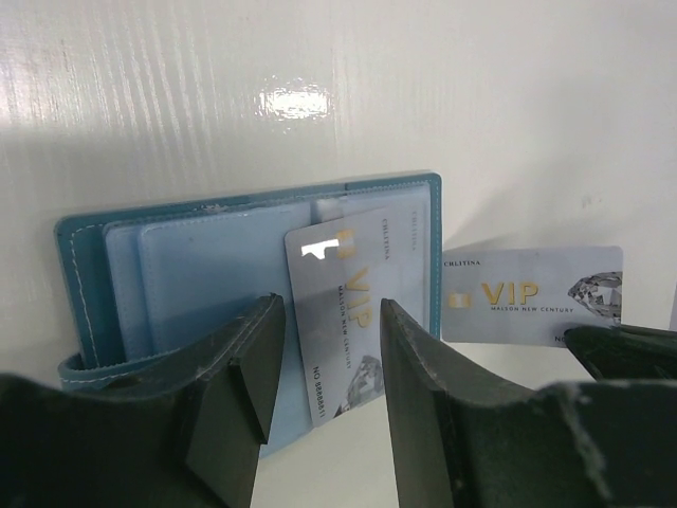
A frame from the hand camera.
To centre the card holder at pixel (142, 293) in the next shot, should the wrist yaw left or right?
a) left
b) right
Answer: a
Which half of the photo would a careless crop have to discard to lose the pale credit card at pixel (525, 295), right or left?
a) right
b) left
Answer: a
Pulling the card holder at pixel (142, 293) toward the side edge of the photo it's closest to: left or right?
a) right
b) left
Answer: b
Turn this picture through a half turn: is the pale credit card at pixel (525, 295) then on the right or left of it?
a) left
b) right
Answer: a
